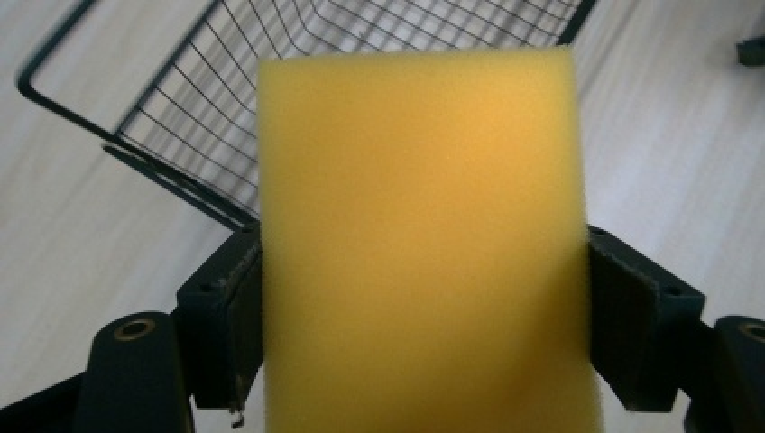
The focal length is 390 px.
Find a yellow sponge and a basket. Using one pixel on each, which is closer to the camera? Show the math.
Yellow sponge: pixel (426, 302), depth ~ 7.8 cm
Basket: pixel (184, 139), depth ~ 24.3 cm
Compare the depths: 7.8 < 24.3
Closer: yellow sponge
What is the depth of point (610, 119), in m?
0.244
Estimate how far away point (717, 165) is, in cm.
23.8
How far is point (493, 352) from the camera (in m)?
0.079
